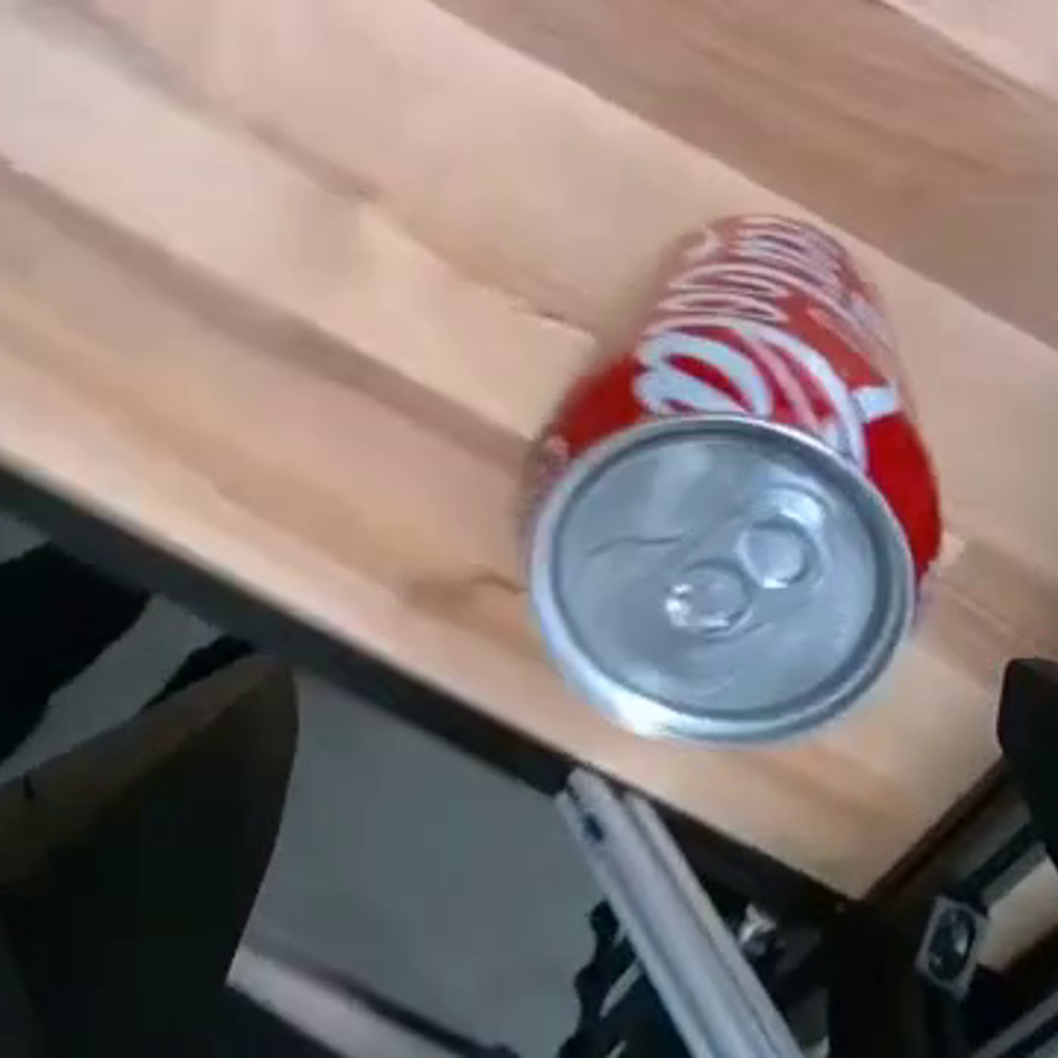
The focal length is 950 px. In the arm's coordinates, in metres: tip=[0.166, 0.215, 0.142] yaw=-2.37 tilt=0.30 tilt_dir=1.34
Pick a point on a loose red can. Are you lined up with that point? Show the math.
Loose red can: at (736, 559)
Where the gripper would land: (702, 586)
Gap right in the image ≈ 0.003 m
Gap up in the image ≈ 0.004 m
Image right, in the arm's axes = (cos(yaw), sin(yaw)) = (cos(-2.37), sin(-2.37)) = (-0.717, -0.697)
Image up, in the arm's axes = (-sin(yaw), cos(yaw)) = (0.697, -0.717)
Move = gap right × image right + gap up × image up = 0.003 × (-0.717, -0.697) + 0.004 × (0.697, -0.717) = (0.001, -0.005) m
New position = tip + move = (0.166, 0.215) + (0.001, -0.005) = (0.167, 0.210) m
Distance to move = √(0.001² + (-0.005)²) = 0.005 m
Lined up (within 0.02 m)? 0.005 < 0.02, so yes
